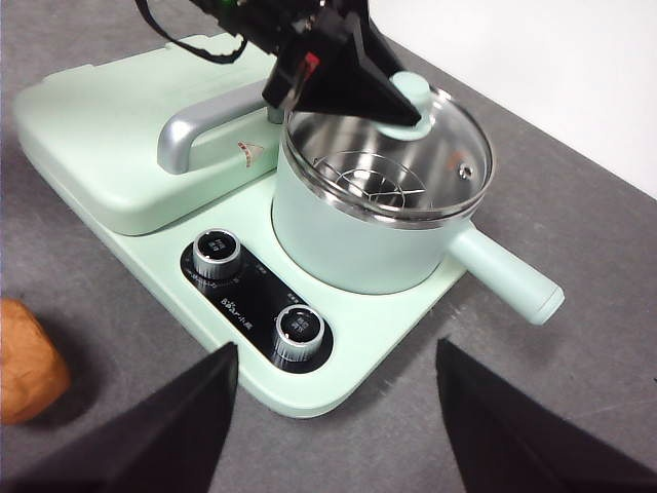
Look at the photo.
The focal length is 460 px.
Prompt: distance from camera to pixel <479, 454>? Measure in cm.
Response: 9.4 cm

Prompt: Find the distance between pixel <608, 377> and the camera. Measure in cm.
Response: 42.2 cm

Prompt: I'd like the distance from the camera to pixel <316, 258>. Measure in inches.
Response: 13.4 in

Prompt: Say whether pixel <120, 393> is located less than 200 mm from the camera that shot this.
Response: no

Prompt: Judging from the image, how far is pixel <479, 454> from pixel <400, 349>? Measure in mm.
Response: 306 mm

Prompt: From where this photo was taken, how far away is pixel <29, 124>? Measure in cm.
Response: 35.4 cm

